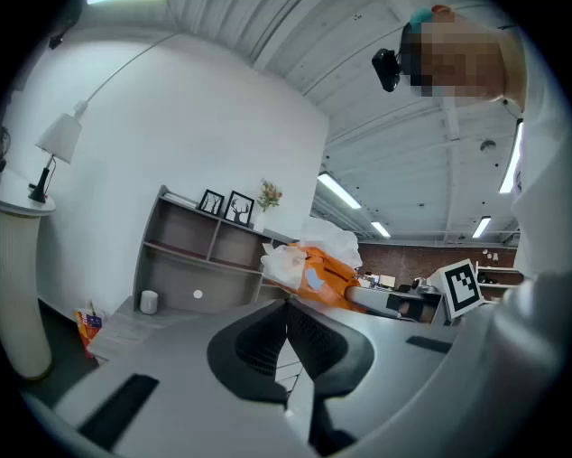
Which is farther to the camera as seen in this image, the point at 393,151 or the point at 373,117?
the point at 393,151

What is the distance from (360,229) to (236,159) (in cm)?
454.2

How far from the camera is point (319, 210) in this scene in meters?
3.828

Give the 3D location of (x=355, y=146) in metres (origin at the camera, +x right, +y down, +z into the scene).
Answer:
(1.050, -1.257, 1.756)

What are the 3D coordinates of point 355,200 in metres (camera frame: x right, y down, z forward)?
(1.298, -0.528, 2.369)

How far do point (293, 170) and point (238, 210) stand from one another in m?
0.591

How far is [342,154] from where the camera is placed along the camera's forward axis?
1.995 m

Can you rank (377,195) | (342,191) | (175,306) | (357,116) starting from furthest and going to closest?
(377,195) > (342,191) > (357,116) > (175,306)

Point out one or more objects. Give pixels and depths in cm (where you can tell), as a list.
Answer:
- pack (314, 269)
- shelf (179, 242): 62.6 cm

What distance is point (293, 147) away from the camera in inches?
42.96

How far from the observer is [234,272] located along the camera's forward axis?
0.786 metres

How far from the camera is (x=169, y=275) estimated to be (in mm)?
582

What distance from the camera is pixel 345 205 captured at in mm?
3344

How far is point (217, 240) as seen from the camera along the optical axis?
0.743m

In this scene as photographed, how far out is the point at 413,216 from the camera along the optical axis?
268.0 cm

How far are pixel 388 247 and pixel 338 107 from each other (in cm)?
469.7

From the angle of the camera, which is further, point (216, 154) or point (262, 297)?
point (262, 297)

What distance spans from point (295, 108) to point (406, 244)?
16.254ft
